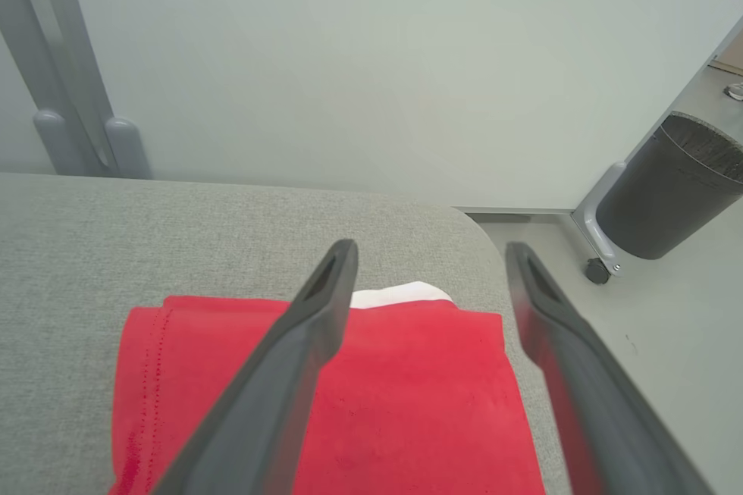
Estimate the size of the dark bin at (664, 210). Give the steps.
True size ~ 36.1 cm
Endpoints: (628, 252), (727, 137)
Apparent size = sqrt((727 - 628)**2 + (252 - 137)**2) = 152 px
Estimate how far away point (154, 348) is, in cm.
16.8
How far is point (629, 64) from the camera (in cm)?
66.7
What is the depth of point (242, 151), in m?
0.61
